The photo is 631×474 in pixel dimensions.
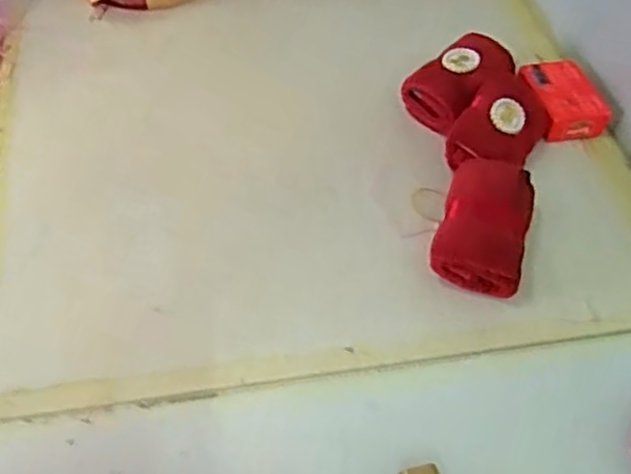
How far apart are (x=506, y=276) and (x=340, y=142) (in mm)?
287

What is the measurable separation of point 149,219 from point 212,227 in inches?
2.46

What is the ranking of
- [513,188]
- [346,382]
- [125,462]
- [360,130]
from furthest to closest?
[360,130], [513,188], [346,382], [125,462]

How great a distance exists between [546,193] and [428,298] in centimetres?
19.8

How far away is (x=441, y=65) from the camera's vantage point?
30.84 inches

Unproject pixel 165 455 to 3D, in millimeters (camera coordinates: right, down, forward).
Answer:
(-116, 169, 518)

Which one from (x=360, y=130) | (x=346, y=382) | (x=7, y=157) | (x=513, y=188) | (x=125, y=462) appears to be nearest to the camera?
(x=125, y=462)

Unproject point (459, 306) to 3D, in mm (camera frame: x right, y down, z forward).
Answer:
(136, 66, 628)

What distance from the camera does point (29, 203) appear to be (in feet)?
2.217

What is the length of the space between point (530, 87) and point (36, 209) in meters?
0.549

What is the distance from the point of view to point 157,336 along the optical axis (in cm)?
59.3

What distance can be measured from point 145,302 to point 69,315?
0.064 meters

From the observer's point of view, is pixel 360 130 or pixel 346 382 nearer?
pixel 346 382

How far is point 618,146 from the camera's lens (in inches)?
30.77

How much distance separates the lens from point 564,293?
0.631m

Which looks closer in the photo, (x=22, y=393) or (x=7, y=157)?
(x=22, y=393)

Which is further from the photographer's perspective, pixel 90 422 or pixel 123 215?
pixel 123 215

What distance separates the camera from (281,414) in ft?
1.805

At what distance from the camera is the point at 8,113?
770 mm

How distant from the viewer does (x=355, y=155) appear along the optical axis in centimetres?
76.6

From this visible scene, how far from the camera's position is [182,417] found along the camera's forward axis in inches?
21.31

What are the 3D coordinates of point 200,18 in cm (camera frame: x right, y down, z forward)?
(-15.5, -29.5, 94.2)

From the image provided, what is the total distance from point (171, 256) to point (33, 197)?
15.8 cm
